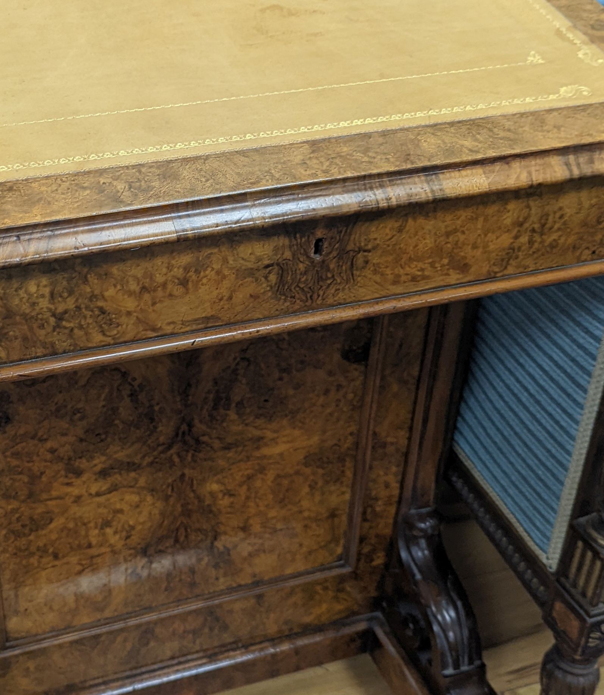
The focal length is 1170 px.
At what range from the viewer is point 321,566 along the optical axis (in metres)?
1.68

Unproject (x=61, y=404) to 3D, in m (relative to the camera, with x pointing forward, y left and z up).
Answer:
(1.34, 0.28, -0.07)

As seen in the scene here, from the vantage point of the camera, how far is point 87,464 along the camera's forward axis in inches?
55.3

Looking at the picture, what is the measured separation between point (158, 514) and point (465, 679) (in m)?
0.50

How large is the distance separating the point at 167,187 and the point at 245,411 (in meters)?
0.60

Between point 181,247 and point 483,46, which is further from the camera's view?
point 483,46

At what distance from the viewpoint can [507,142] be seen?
0.99 m

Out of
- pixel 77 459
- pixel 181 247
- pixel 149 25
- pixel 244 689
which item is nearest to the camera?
pixel 181 247

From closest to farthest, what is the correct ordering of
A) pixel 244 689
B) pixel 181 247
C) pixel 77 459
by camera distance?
1. pixel 181 247
2. pixel 77 459
3. pixel 244 689

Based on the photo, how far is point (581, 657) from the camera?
55.7 inches

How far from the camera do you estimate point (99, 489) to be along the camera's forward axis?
56.5 inches

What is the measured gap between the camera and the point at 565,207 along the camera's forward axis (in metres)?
1.04

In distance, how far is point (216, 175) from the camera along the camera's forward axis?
3.01 ft

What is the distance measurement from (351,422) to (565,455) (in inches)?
11.5

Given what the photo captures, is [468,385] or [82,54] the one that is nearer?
[82,54]

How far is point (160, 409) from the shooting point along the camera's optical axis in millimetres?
1408

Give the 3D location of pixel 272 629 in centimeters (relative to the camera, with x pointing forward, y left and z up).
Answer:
(172, 4, -41)

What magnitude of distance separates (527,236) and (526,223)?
0.02 m

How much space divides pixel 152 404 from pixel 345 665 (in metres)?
0.64

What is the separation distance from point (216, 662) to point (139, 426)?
1.53ft

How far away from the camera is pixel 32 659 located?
1543 millimetres

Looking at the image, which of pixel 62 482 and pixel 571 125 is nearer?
pixel 571 125

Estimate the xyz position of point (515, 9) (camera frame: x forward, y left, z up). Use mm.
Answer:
(1194, -214, 340)
